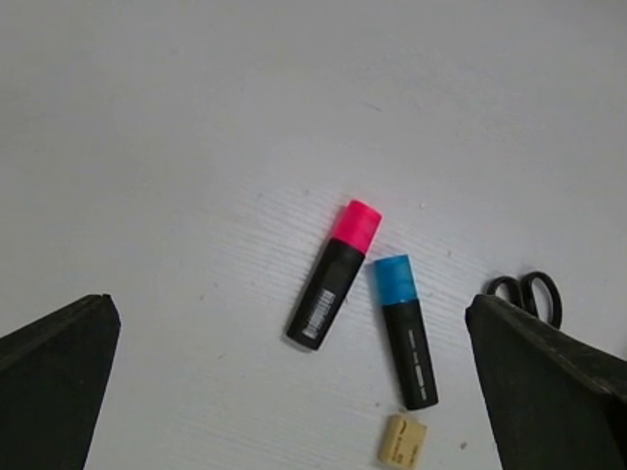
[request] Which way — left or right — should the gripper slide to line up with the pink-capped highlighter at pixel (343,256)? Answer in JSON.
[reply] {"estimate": "right"}
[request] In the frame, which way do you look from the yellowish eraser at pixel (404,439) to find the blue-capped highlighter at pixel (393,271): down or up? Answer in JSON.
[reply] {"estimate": "up"}
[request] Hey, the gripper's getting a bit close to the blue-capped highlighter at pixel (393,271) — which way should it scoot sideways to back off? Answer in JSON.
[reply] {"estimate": "left"}
